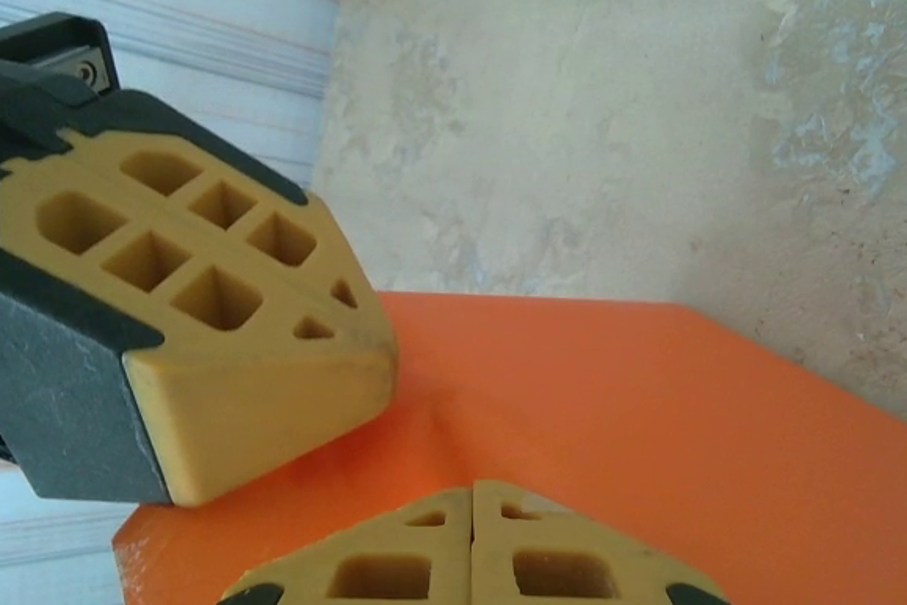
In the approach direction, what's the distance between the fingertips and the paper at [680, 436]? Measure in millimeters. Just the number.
38
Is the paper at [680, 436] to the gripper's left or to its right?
right
